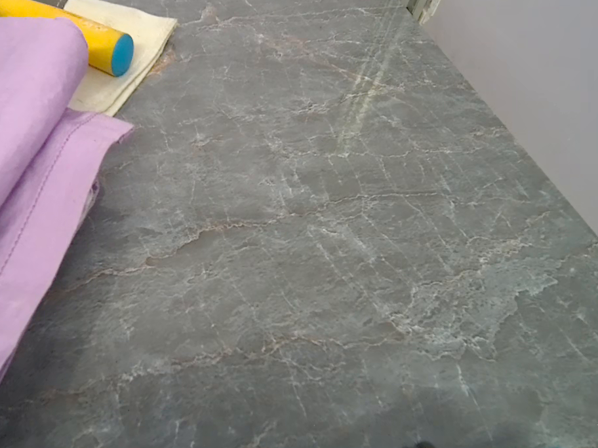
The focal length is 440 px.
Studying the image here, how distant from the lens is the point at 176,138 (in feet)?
0.820

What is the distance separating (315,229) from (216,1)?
0.235 metres

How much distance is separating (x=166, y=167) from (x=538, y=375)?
19.3 cm

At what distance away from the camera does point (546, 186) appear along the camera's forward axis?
31.6 centimetres

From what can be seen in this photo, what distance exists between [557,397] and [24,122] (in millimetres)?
243

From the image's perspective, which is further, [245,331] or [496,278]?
[496,278]

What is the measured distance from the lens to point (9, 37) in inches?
6.97

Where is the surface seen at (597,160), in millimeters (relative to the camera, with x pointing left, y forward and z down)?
(-188, 358, -39)

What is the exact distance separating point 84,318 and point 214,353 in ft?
0.185

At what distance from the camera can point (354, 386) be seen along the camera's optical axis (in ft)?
0.628

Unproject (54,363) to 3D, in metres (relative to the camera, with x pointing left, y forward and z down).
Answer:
(0.094, 0.153, 0.051)

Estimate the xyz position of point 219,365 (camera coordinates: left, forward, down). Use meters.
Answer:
(0.033, 0.177, 0.053)

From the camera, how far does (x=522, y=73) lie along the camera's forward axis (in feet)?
1.341

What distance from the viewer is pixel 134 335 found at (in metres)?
0.171

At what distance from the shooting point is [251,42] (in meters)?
0.340

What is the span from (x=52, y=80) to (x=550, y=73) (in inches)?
14.33

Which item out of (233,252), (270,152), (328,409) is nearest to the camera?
(328,409)

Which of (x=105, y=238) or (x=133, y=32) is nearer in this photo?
(x=105, y=238)

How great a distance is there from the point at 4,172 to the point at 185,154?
0.379 ft

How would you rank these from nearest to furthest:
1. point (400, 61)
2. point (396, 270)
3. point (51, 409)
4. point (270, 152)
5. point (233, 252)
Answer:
point (51, 409) < point (233, 252) < point (396, 270) < point (270, 152) < point (400, 61)

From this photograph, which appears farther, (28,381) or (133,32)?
(133,32)

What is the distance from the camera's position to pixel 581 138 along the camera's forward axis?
368mm

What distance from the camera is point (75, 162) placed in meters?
0.160
